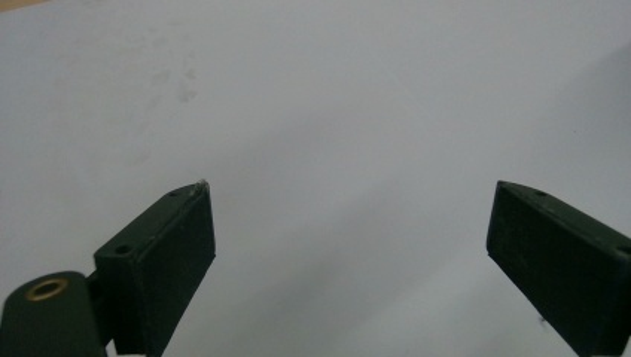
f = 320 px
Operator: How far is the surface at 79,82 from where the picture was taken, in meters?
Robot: About 0.229 m.
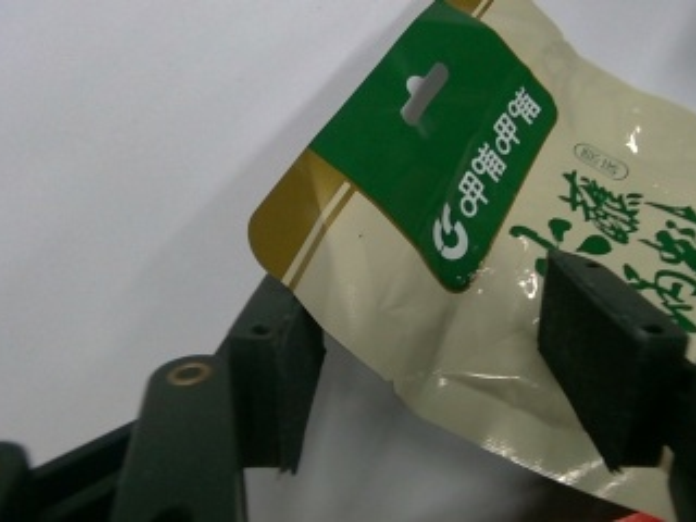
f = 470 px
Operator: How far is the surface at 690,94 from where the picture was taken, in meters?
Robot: About 0.147 m.
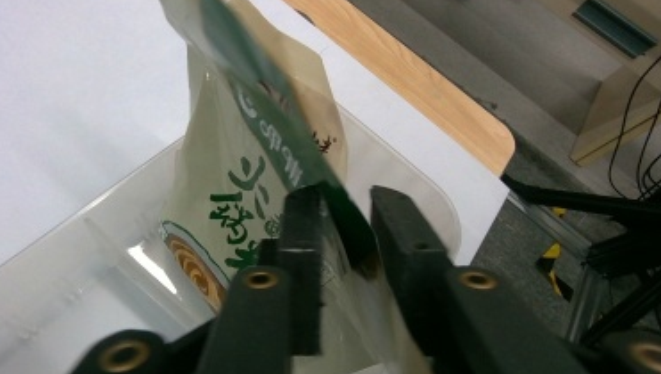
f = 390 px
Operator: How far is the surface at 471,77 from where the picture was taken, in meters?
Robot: About 1.420 m.
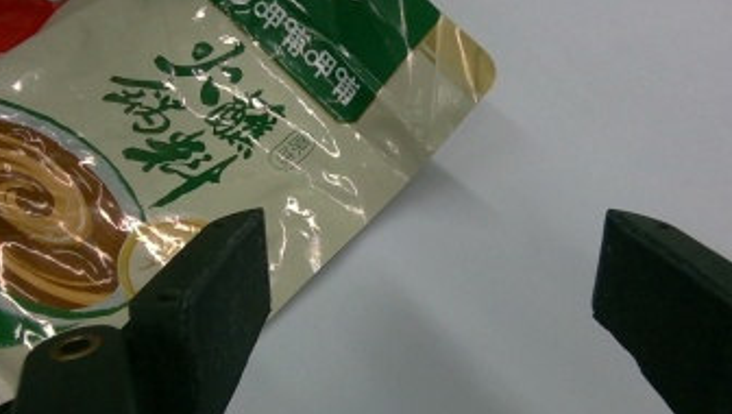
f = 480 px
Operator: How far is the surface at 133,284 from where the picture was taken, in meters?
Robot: About 0.127 m.
